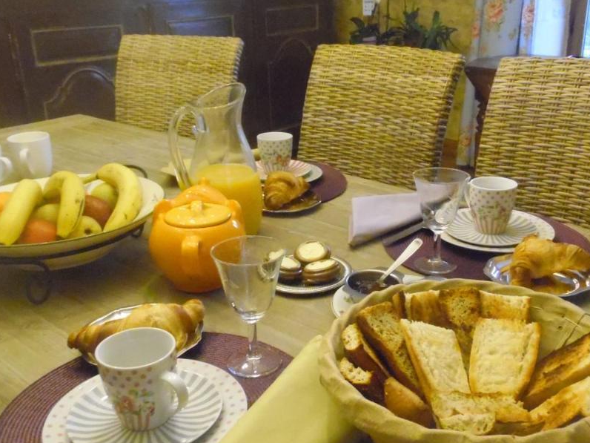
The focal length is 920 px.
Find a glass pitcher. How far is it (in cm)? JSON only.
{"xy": [220, 149], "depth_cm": 139.4}
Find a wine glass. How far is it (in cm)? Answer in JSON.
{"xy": [249, 294], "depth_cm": 104.9}
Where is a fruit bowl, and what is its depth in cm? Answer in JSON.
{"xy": [47, 252], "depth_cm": 123.6}
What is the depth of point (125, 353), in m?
0.967
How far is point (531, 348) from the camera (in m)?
0.928
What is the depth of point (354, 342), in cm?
90.4
